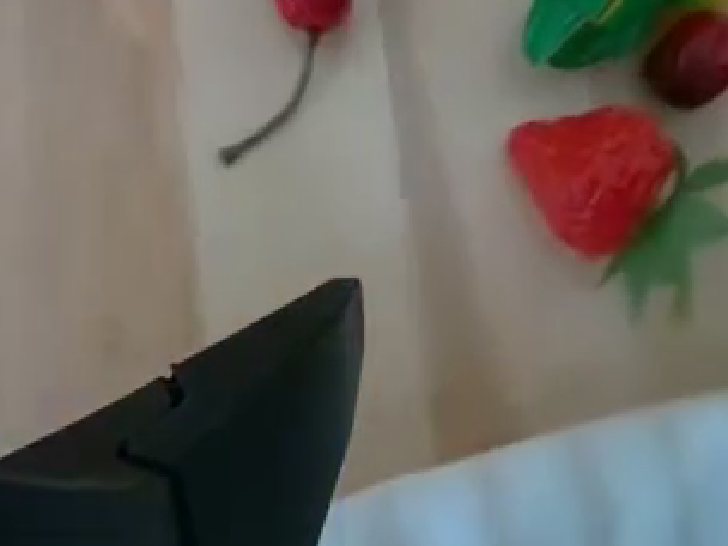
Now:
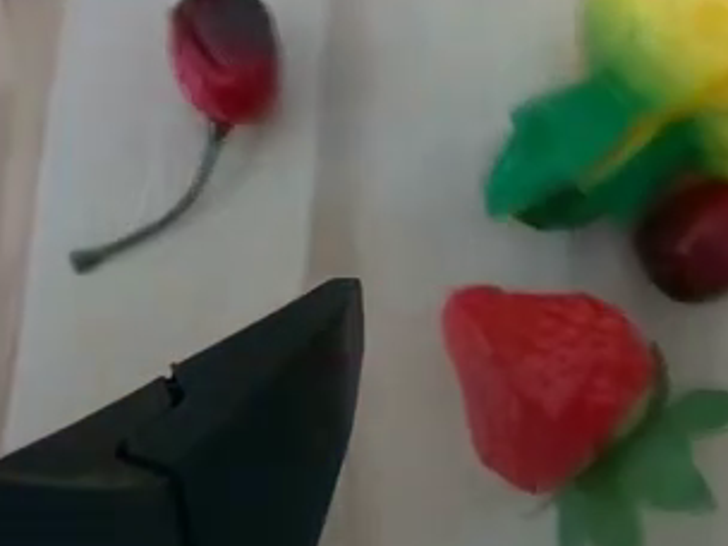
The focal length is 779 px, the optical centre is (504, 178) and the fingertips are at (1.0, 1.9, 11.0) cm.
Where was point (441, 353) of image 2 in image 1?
[512, 175]
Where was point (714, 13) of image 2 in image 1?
out of view
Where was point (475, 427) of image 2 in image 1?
[549, 221]
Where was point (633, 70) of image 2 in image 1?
out of view
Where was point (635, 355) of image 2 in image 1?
[658, 149]
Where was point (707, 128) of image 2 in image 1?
out of view
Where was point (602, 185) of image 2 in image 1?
[611, 18]
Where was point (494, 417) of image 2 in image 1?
[562, 212]
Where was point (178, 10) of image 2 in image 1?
out of view
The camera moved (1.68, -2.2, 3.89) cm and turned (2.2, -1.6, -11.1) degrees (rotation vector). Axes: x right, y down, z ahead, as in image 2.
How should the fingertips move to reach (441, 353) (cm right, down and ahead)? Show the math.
In image 1: (512, 175)
Lens distortion: small
Without the rotation = (512, 175) rotated by (-2.2, 1.6, 11.1) degrees = (531, 208)
Parallax in y = 208 - 353 = -145 px
Pixels from centre = 208 - 178 = 30 px
Depth = (focal length * move down - pixels from centre * move ahead) / parallax = (779 * (-2.2) - 30 * 3.89) / (-145) = (-1713.8 - 116.7) / (-145) = -1830.5 / (-145) = 12.6 cm
Right of the camera = (x - centre x) * depth / focal length = (441 - 504) * 12.6 / 779 = -1.0 cm
Down from the camera = (y - centre y) * depth / focal length = (353 - 178) * 12.6 / 779 = 2.8 cm
From the fingertips = (right, down, depth) - fingertips = (-1.0, 2.8, 12.6) - (1.0, 1.9, 11.0) = (-2.0, 0.9, 1.6) cm
Would closing now pinch that exact spot? maybe
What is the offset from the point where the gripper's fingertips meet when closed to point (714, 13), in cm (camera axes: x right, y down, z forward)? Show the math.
In image 1: out of view, so can't triangulate
Depth by eye ≈ 11.2 cm
Right of the camera = (x - centre x) * depth / focal length = (714 - 504) * 11.2 / 779 = 3.0 cm
Down from the camera = (y - centre y) * depth / focal length = (13 - 178) * 11.2 / 779 = -2.4 cm
From the fingertips = (right, down, depth) - fingertips = (3.0, -2.4, 11.2) - (1.0, 1.9, 11.0) = (2.0, -4.3, 0.2) cm
Would closing now pinch that exact spot? no
